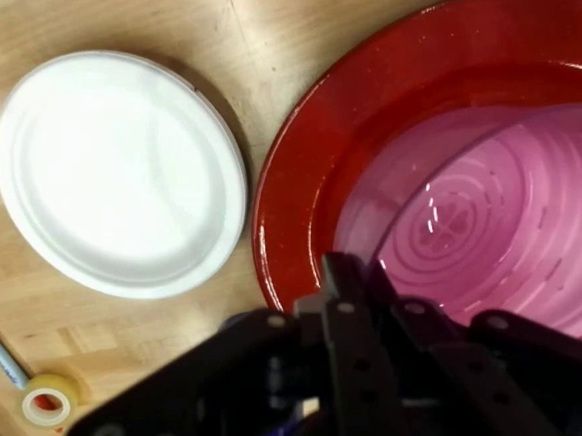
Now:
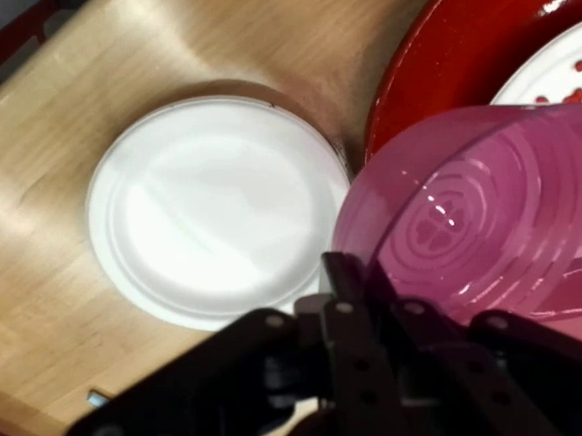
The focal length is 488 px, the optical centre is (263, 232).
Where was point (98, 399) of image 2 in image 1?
out of view
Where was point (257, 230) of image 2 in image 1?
[154, 205]
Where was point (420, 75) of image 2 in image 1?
[336, 114]
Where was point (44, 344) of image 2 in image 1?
out of view
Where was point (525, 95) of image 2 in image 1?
hidden
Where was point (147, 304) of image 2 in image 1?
[28, 231]
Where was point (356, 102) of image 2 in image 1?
[281, 120]
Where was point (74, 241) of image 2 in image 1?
out of view
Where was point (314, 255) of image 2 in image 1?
[197, 250]
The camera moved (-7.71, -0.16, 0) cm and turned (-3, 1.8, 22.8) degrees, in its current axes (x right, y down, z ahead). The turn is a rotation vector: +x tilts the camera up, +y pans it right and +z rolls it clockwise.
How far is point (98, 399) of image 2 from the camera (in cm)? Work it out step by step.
Same point in image 1: out of view, so can't triangulate
Estimated depth ≈ 37.2 cm
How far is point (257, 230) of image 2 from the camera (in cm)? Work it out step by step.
Same point in image 1: (154, 205)
Lens distortion: small
With the camera's turn undone = (154, 205) rotated by (3, -1.8, -22.8) degrees = (131, 228)
Shift in x = 131 - 257 = -126 px
Pixels from centre = 131 - 263 = -132 px
Depth = (focal length · move right - pixels from centre · move ahead) / shift = (488 · (-7.71) - (-132) · 0) / (-126) = (-3762.48 - 0) / (-126) = -3762.48 / (-126) = 29.9 cm
